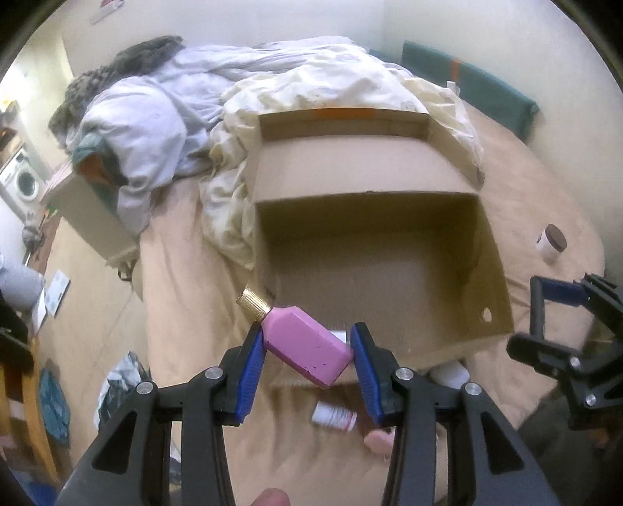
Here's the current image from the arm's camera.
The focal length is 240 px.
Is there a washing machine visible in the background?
Yes, a white front-loading washing machine is visible at the far left.

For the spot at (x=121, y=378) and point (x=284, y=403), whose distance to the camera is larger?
The spot at (x=121, y=378)

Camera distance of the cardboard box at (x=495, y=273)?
23.0 centimetres

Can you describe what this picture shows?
A black gripper with blue fingertips holds an item in front of an open cardboard box on a bed with a tan sheet, with rumpled bedding behind it and a few small containers nearby.

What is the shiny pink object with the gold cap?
It is a pink bottle with a ridged gold cap.

